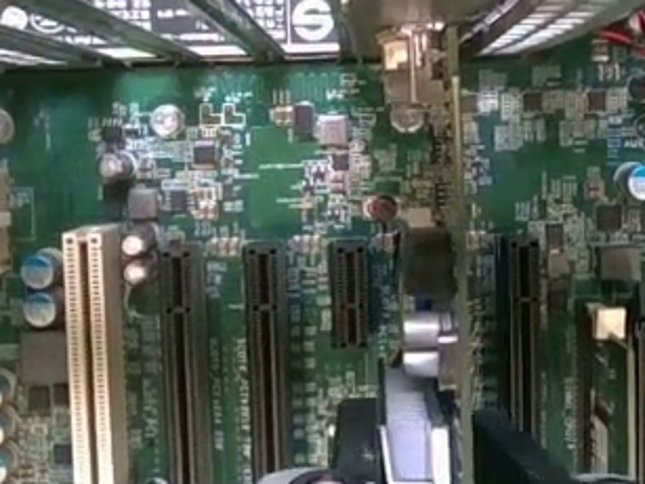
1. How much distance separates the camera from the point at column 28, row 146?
0.204 m
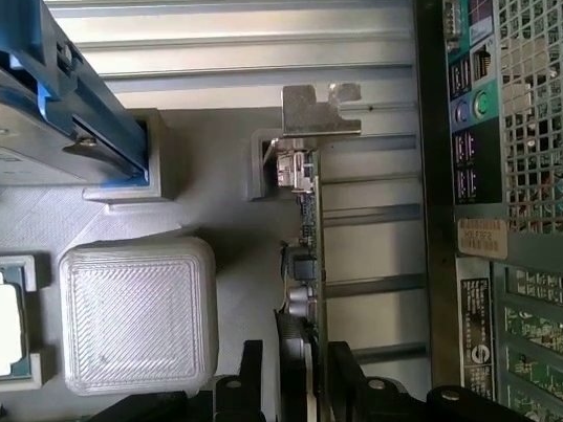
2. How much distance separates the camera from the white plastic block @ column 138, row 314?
0.073 m
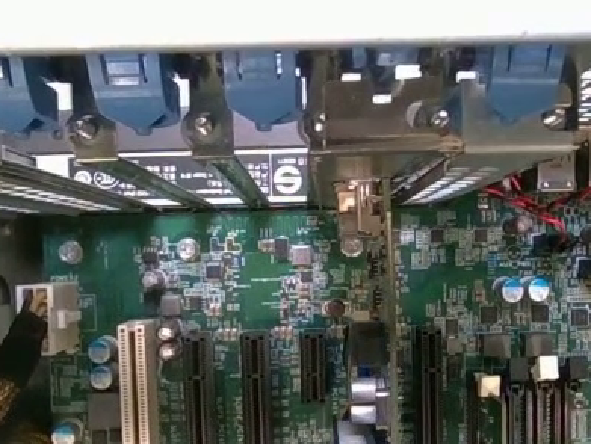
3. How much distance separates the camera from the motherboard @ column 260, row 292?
0.212 m
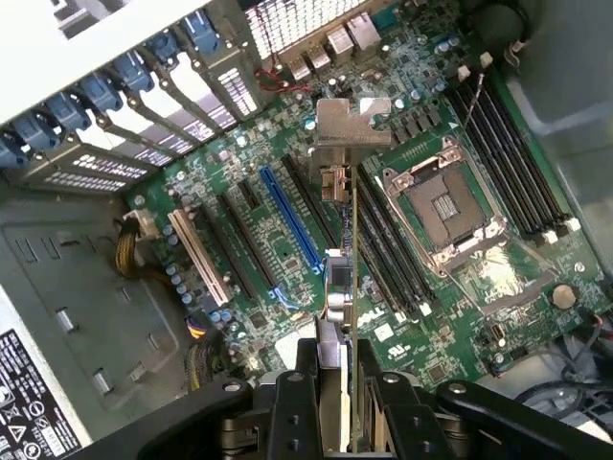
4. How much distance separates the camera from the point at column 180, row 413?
0.088 m
